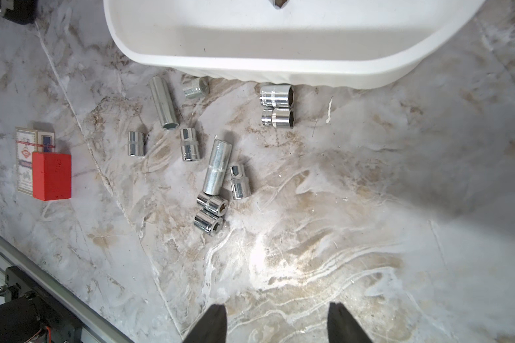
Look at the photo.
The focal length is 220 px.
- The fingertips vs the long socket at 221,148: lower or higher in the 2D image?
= Lower
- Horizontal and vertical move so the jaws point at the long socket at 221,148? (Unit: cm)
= left: 5.3; up: 2.7
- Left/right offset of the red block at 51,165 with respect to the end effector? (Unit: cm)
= left: 30.3
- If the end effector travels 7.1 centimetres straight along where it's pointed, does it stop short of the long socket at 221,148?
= Yes
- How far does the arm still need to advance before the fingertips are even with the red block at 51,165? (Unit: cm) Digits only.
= 21.2
